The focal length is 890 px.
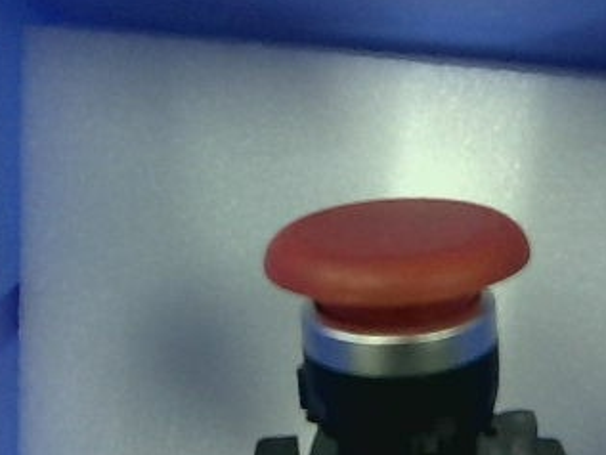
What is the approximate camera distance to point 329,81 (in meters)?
0.174

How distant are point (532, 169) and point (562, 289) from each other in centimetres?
2.6

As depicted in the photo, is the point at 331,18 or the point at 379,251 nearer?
the point at 379,251

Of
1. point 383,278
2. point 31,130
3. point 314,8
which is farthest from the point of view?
point 31,130

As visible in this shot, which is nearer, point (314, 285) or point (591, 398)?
point (314, 285)

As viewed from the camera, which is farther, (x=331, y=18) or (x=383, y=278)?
(x=331, y=18)

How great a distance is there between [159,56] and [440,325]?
8.0 centimetres

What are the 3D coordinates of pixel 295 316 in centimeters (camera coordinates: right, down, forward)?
(-0.2, 1.9, 18.8)

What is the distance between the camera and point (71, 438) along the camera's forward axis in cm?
19.8

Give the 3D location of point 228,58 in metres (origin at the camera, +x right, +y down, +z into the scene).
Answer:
(-0.015, -0.033, 0.175)

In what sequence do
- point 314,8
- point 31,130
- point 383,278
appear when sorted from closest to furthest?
point 383,278, point 314,8, point 31,130

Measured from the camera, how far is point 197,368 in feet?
0.631

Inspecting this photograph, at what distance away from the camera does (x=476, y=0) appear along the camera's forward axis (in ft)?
0.482

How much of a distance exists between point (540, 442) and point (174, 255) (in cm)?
8.1

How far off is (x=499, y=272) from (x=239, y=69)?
0.068 meters

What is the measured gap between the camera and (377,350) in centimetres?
13.4

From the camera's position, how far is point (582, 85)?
0.171 m

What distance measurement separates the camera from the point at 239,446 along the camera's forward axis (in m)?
0.197

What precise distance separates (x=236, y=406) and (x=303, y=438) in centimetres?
1.6

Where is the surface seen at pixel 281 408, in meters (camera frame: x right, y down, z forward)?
(-0.004, 0.039, 0.194)

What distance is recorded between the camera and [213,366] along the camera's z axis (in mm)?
192

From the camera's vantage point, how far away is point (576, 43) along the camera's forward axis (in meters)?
0.160
